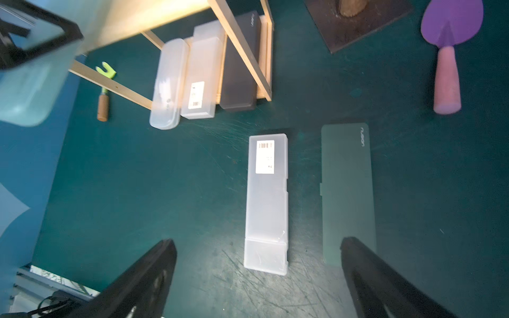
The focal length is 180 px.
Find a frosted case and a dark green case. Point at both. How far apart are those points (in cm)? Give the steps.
Frosted case: pixel (266, 198), depth ≈ 30.9 cm
Dark green case: pixel (349, 193), depth ≈ 27.0 cm
Offset across the image ≈ 12.3 cm
Depth offset = 30.9 − 27.0 = 3.9 cm
Total distance = √(offset across the image² + depth offset²) = √(12.3² + 3.9²) = 12.9 cm
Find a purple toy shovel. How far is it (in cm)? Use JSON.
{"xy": [448, 55], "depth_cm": 26.1}
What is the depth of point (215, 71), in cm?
38.2
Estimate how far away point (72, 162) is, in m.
0.573
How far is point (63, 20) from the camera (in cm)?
19.0
